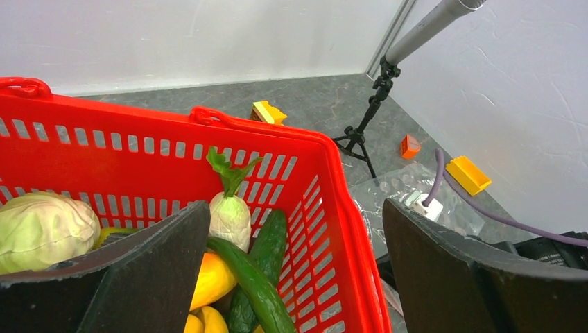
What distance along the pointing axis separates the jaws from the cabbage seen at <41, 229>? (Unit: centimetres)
About 5.5 cm.
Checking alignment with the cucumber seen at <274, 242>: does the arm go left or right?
Left.
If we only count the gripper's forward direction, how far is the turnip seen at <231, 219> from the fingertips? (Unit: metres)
About 0.093 m.
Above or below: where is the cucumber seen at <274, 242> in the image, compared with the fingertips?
Below.
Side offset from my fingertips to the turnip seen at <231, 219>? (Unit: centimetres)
Left: 7.5 cm.
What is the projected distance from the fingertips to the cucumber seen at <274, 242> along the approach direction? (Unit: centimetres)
About 8.3 cm.
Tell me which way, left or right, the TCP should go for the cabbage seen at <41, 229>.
Left.
